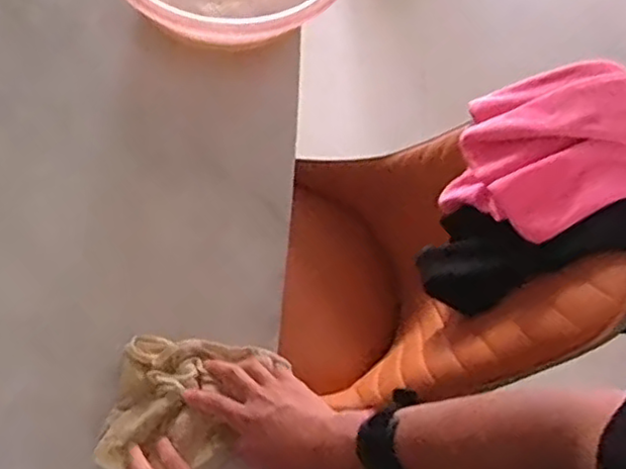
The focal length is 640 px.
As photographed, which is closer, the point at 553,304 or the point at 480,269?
the point at 553,304

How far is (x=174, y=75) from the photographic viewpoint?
2.719 ft

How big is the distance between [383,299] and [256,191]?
0.408m

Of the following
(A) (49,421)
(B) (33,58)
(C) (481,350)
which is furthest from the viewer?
(B) (33,58)

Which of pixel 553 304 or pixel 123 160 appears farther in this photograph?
pixel 123 160

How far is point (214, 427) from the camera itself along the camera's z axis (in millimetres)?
659

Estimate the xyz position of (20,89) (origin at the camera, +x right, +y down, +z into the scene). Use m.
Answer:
(-0.410, -0.205, 0.832)

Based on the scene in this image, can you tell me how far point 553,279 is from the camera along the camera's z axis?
74.4 cm

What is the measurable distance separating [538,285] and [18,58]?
2.415ft

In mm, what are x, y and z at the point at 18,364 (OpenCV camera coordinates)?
(-351, 156, 716)

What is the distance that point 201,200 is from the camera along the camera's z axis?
81.4 centimetres

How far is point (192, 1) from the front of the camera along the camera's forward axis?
884 mm

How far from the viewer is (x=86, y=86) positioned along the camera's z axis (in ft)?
2.770

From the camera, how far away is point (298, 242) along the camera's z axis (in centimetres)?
111.4

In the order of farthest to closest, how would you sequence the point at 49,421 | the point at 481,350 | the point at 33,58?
1. the point at 33,58
2. the point at 481,350
3. the point at 49,421

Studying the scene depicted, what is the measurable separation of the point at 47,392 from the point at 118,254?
0.633 feet

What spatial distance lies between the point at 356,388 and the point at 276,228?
30.1cm

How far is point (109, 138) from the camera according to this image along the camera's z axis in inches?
32.16

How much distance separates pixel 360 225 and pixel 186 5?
483 mm

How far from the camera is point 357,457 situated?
55.6 centimetres

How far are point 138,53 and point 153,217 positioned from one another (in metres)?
0.239

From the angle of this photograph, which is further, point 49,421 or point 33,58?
point 33,58

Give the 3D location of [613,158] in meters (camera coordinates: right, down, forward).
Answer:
(0.309, -0.083, 0.750)
